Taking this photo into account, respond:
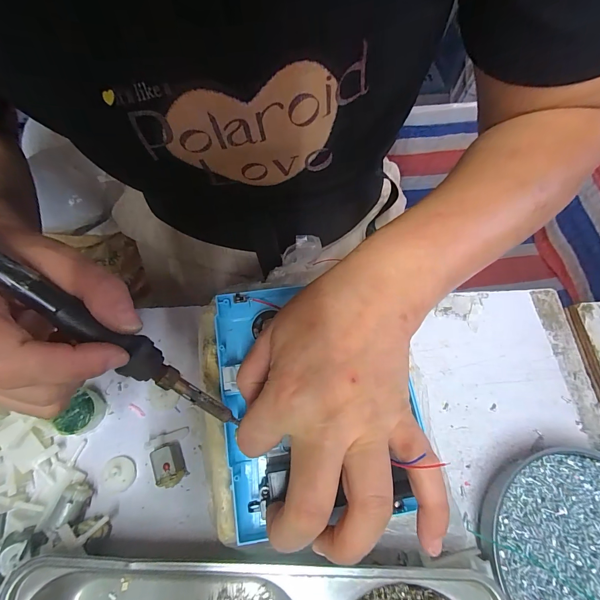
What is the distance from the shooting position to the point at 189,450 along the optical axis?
9.22 inches

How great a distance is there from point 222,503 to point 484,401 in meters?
0.22

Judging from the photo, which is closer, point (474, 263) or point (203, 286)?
point (474, 263)

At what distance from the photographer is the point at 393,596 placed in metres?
0.18

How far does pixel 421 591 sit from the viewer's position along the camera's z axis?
0.18 meters

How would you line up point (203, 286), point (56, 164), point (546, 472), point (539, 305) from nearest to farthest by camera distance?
point (546, 472) → point (539, 305) → point (203, 286) → point (56, 164)

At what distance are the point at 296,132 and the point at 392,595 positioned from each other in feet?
0.92

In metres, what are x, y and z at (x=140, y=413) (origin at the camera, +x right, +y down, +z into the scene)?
(-0.126, 0.089, 0.241)

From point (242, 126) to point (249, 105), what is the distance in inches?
0.50

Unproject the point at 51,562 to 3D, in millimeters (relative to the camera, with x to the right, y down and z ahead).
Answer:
(-139, 146, 164)

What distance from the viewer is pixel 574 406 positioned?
0.27 metres

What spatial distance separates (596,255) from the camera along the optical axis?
38.88 inches

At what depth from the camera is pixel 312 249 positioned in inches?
10.93

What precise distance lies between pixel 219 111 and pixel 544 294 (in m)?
0.32

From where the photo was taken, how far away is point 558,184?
0.22 meters

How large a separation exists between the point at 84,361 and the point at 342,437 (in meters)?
0.12

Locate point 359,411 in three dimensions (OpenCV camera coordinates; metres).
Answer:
(0.028, 0.053, 0.149)

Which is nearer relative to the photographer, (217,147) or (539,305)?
(217,147)

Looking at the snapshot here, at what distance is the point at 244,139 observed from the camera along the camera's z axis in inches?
7.75

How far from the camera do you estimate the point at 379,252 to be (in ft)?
0.60

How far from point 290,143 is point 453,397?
0.766 ft

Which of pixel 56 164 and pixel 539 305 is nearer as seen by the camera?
pixel 539 305

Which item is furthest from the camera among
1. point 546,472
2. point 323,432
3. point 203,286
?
point 203,286
